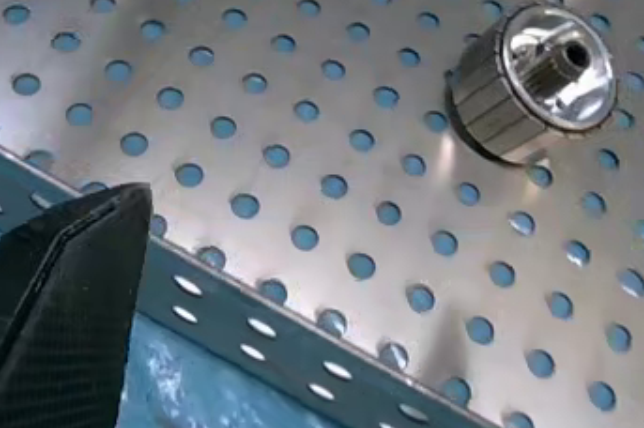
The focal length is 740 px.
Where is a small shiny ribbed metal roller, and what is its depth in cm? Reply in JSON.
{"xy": [537, 74], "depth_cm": 17.1}
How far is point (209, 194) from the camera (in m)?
0.176
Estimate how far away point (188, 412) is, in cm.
15.5
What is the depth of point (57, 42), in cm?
19.0
